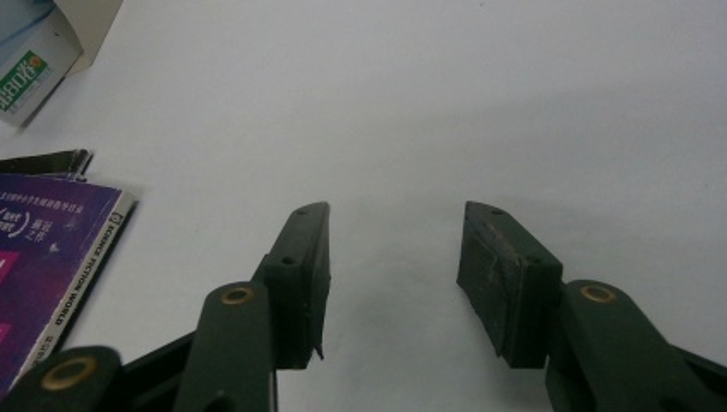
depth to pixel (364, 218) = 5.2 in
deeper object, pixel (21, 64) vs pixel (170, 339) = pixel (21, 64)
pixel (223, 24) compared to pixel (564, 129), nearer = pixel (564, 129)
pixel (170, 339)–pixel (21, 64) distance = 10.0 in
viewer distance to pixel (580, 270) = 4.0 in
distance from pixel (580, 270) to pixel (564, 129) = 1.8 in
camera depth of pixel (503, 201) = 4.6 in
